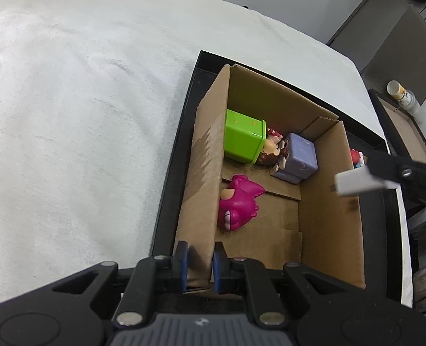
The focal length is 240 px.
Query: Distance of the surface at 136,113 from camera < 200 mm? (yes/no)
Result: No
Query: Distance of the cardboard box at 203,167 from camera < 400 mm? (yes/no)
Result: Yes
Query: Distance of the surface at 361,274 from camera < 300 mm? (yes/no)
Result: Yes
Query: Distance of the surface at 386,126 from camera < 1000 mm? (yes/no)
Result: Yes
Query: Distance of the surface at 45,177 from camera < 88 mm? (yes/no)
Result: No
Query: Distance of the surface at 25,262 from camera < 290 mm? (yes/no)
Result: Yes
